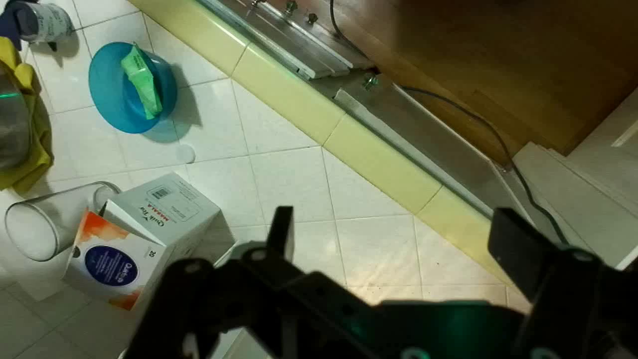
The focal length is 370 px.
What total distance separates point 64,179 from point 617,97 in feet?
5.035

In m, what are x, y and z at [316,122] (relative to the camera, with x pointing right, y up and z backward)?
(-0.006, 0.076, -0.481)

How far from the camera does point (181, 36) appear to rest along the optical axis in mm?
490

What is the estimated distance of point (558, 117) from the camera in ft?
4.103

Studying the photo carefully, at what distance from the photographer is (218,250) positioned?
58.9 cm

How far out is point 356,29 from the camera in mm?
1320

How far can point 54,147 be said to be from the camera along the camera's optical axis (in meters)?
0.610

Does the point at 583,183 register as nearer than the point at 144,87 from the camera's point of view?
No

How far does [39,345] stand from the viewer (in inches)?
23.47

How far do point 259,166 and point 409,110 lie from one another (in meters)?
0.671

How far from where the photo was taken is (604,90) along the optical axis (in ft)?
3.919

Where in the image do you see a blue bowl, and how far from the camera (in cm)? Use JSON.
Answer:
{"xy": [129, 88], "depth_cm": 51.7}

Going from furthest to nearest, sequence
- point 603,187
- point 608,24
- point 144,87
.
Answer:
point 608,24
point 603,187
point 144,87

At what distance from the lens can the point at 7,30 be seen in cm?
51.7

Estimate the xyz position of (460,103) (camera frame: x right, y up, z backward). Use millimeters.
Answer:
(498, 275, -1312)

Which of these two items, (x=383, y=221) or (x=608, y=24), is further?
(x=608, y=24)

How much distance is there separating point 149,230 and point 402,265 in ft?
1.111

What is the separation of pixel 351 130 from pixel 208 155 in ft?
0.713
